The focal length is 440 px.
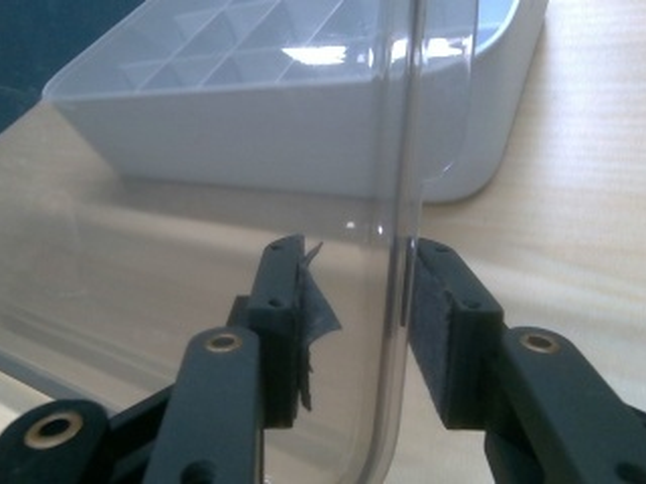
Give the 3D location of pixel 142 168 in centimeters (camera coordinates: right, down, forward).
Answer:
(-13.4, -5.5, 32.2)

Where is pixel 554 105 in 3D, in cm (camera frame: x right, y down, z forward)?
(13.4, -7.9, 25.5)

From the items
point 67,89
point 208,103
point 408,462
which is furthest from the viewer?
point 67,89

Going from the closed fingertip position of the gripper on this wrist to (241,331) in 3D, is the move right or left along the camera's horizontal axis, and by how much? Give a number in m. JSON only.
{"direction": "left", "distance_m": 0.020}

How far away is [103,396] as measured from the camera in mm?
220

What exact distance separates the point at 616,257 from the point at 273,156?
0.174 metres

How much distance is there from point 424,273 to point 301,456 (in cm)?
11.9

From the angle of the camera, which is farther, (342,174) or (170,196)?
(170,196)

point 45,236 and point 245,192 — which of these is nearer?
point 245,192

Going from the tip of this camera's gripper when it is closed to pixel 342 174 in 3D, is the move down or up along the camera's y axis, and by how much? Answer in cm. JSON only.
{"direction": "up", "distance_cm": 4.3}

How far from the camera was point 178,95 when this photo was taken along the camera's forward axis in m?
0.232

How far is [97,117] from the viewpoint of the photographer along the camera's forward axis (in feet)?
0.927

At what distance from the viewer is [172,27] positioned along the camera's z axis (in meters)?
0.366

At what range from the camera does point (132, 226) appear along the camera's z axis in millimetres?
304

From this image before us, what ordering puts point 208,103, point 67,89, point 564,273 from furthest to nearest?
point 67,89 > point 208,103 > point 564,273

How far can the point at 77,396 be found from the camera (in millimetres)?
225

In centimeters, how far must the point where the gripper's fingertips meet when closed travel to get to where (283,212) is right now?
15.8

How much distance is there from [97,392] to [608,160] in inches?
11.18

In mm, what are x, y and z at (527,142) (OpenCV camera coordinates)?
(113, -55, 244)

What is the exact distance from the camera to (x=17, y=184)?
401 mm

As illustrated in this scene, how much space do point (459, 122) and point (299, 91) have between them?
7.5 cm

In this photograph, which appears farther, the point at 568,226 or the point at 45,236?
the point at 45,236

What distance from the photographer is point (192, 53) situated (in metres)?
0.331

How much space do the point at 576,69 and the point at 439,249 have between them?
9.22 inches

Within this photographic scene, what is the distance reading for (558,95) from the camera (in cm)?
25.9

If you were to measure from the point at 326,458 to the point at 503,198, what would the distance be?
0.150 meters

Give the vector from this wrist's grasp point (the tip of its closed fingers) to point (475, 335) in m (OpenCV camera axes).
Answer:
(0.019, 0.010, -0.037)
